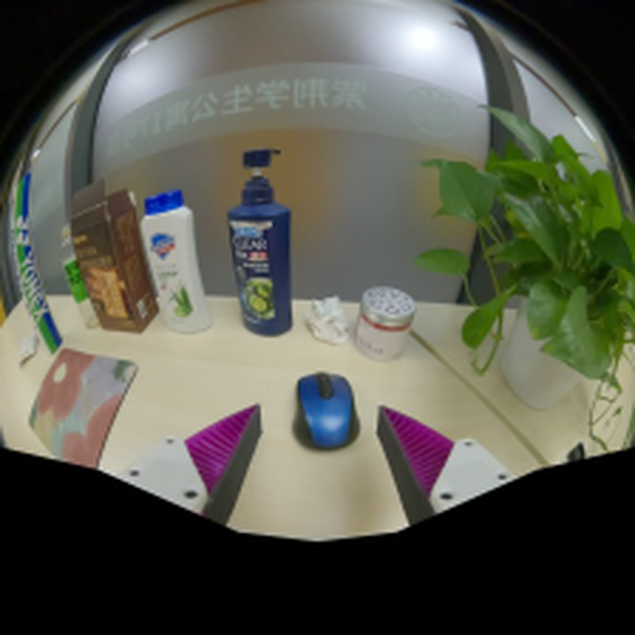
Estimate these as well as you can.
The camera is 22 cm above the table.
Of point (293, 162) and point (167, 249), point (293, 162) is higher.
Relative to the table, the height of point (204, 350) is 0 cm.
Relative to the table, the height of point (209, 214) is 13 cm.
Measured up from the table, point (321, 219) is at 11 cm.
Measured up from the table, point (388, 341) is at 4 cm.
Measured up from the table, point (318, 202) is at 15 cm.
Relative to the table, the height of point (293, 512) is 0 cm.
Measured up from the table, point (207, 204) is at 15 cm.
